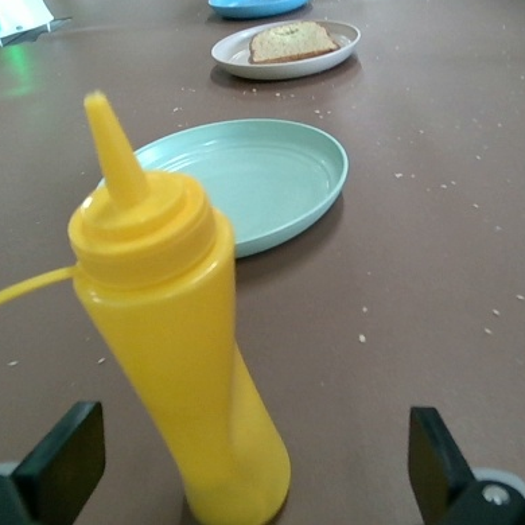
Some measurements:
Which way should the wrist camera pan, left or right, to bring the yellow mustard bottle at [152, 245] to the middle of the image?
Left.

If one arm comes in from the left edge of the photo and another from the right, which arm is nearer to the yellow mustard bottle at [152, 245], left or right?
Left.

